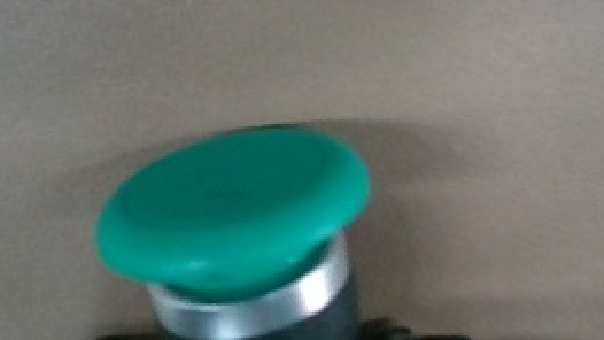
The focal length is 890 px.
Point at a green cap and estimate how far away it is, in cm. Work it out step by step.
Position in the image: (223, 221)
Edges: (108, 264), (364, 168)
Span in pixels = √((364 − 108)² + (264 − 168)²) = 273 px
Actual span ≈ 3.7 cm
Distance from the camera = focal length × actual span / span in pixels = 890 × 3.7 / 273 = 12.1 cm
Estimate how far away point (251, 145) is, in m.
0.136
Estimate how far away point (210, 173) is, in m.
0.131
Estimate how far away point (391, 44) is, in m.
0.138
